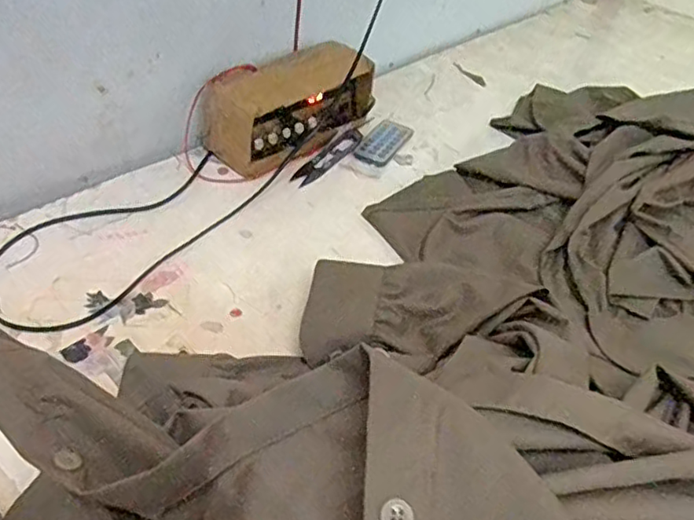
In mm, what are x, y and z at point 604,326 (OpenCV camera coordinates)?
(199, 51, 497)

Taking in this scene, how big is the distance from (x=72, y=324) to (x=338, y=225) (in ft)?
0.81

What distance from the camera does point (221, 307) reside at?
50.1 cm

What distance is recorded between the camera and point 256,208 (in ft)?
1.94

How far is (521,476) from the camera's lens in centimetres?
27.2

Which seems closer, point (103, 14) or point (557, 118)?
point (103, 14)

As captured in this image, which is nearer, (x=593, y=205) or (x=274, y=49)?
(x=593, y=205)

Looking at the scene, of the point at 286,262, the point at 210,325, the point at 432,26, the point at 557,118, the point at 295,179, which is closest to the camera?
the point at 210,325

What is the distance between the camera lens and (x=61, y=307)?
0.48 metres

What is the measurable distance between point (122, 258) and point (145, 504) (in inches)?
11.88

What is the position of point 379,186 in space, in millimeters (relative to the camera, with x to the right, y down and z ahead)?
(32, -75, 643)

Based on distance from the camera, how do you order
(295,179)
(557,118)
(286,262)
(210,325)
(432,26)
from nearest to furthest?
(210,325), (286,262), (295,179), (557,118), (432,26)

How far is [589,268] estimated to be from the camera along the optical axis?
52.1cm

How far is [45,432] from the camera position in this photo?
0.27 meters

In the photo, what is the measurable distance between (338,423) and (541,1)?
36.44 inches

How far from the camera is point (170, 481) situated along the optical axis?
0.879 feet

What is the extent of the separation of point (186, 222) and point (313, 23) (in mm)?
279

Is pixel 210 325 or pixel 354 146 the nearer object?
pixel 210 325

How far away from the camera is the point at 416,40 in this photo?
842 mm

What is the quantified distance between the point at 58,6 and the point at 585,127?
21.39 inches

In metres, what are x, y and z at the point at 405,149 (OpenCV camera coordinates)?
(0.065, -0.122, 0.696)

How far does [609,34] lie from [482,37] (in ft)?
0.72

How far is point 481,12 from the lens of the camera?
3.041 ft
